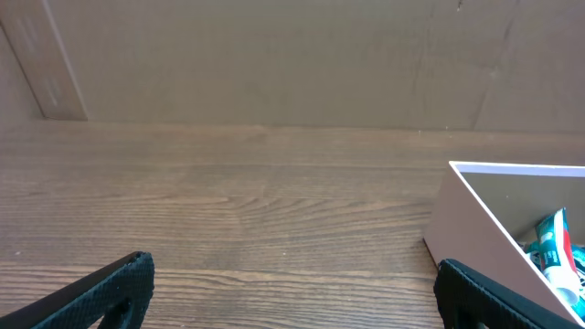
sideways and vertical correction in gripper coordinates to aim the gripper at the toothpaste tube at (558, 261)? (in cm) 20.4 centimetres right, then 9.4 centimetres down
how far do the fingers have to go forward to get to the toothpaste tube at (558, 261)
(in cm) 10.0 centimetres
